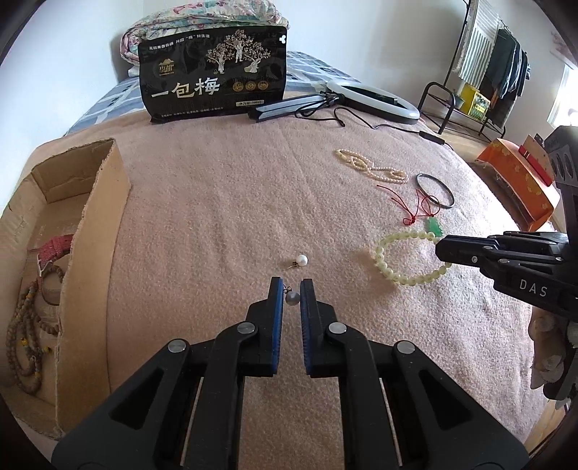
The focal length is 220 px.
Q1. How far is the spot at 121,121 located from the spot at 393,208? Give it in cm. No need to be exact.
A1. 48 centimetres or so.

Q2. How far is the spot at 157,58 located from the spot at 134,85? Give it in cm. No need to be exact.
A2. 53 centimetres or so.

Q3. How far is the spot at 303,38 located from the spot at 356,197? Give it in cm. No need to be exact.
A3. 149 centimetres or so.

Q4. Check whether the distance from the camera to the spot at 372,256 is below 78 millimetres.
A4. No.

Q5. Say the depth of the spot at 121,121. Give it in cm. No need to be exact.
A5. Around 30 centimetres.

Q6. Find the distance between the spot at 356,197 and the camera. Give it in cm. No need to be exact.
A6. 23 centimetres from the camera.

